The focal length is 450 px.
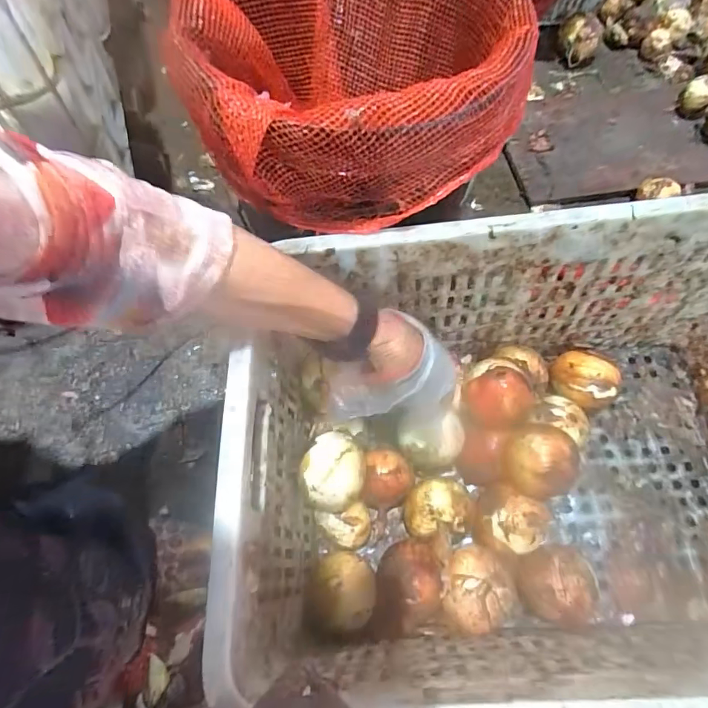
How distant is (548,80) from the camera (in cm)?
96.2

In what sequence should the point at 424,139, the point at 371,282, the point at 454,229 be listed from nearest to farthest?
the point at 424,139, the point at 454,229, the point at 371,282

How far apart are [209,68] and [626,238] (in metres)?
0.382

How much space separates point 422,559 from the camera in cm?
48.0

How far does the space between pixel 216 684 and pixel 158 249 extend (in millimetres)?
261

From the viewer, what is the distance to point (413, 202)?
1.251 ft

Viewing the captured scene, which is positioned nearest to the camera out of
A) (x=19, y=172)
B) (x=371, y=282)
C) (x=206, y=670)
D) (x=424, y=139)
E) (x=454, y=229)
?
(x=19, y=172)

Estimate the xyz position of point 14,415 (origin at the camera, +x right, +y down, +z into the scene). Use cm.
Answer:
(-45.3, 8.2, 60.5)

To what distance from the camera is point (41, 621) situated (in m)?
0.179

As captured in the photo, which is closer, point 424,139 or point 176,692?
point 424,139

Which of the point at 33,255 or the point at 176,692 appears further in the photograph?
the point at 176,692

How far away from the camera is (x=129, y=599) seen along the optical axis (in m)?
0.222

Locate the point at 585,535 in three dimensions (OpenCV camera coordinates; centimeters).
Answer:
(26.5, 20.7, 51.8)

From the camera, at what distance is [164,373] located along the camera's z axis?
2.105 feet

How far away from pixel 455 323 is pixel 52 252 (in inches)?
15.78

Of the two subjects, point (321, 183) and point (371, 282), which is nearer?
point (321, 183)

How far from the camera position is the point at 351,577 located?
47.2cm

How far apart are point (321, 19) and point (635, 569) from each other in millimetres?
661

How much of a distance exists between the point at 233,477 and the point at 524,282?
12.98 inches

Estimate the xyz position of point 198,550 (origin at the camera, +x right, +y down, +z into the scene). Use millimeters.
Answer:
(-174, 220, 509)

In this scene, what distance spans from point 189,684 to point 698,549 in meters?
0.553

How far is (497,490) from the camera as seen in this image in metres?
0.504

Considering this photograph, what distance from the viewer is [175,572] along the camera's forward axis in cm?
49.4
